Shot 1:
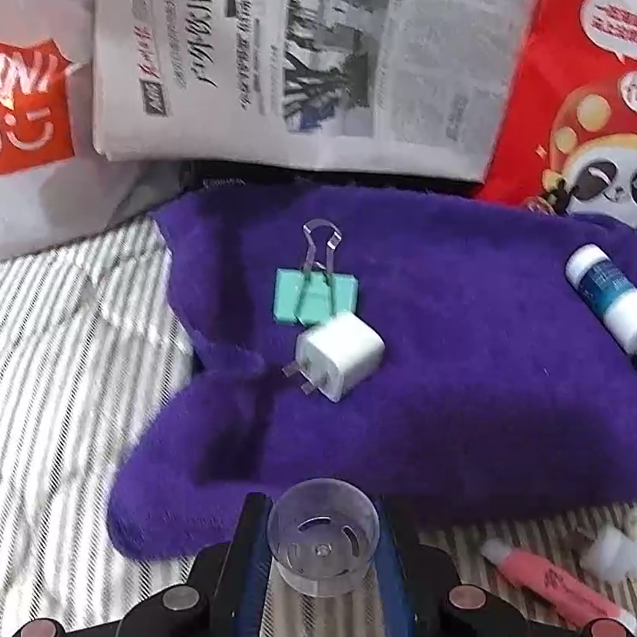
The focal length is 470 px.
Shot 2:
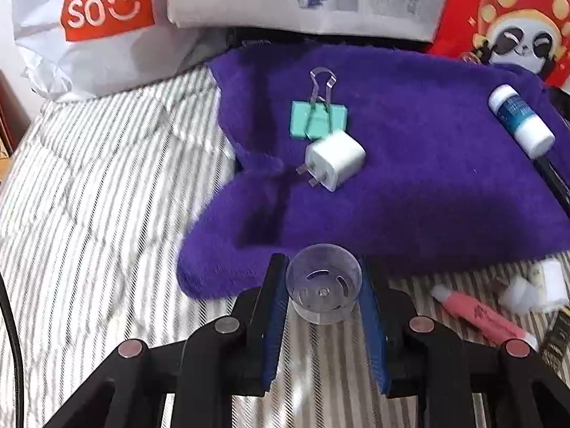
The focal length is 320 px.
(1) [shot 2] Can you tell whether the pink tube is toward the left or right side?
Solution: right
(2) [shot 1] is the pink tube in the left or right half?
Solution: right
